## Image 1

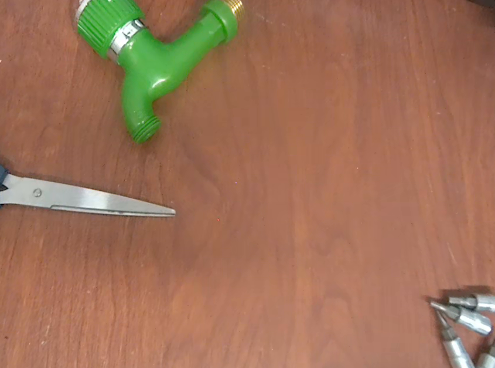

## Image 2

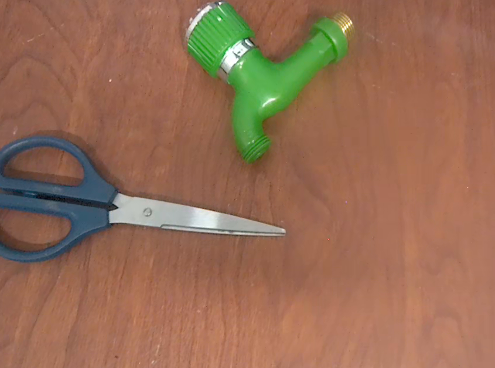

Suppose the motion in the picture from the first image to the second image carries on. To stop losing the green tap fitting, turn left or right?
right
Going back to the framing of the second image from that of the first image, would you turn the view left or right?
left
